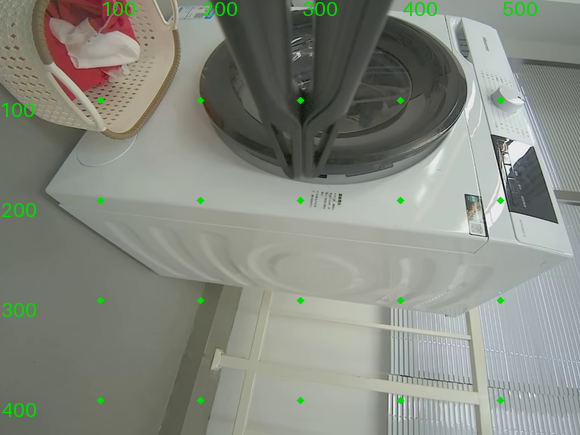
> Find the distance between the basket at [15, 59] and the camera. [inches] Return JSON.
{"estimate_in": 14.8}
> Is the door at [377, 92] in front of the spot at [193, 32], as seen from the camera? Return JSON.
{"estimate": true}
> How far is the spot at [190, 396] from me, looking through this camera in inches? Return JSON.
{"estimate_in": 44.6}
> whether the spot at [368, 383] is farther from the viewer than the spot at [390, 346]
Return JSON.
{"estimate": false}
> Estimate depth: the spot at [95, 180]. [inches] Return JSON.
{"estimate_in": 20.4}
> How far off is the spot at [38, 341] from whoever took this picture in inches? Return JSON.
{"estimate_in": 23.0}
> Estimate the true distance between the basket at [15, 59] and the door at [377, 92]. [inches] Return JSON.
{"estimate_in": 22.5}
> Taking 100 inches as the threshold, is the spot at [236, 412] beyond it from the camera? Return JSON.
{"estimate": false}
